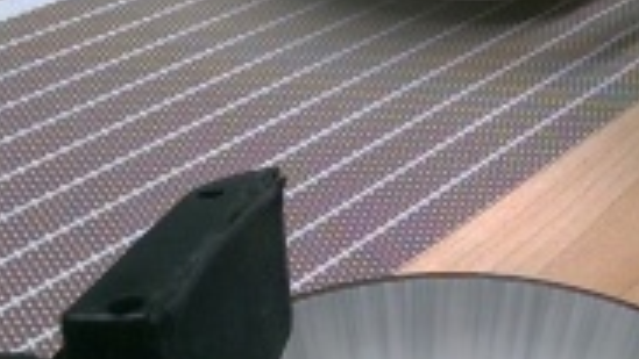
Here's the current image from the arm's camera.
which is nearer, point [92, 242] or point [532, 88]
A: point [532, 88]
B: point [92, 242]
B: point [92, 242]
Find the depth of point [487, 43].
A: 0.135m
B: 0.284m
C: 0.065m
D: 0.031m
B: 0.284m
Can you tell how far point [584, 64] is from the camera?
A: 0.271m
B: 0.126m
A: 0.271m
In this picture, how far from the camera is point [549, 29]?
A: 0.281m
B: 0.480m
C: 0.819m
A: 0.281m
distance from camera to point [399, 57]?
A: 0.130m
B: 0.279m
B: 0.279m
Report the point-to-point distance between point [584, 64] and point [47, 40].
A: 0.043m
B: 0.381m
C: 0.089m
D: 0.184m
D: 0.184m
